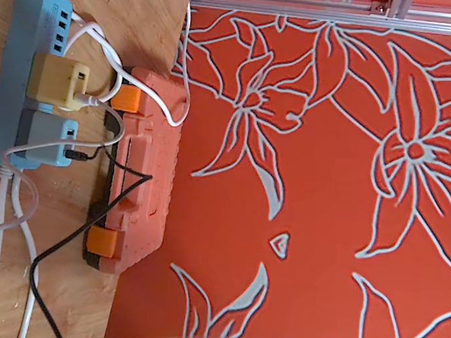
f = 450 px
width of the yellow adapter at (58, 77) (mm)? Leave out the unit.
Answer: 51
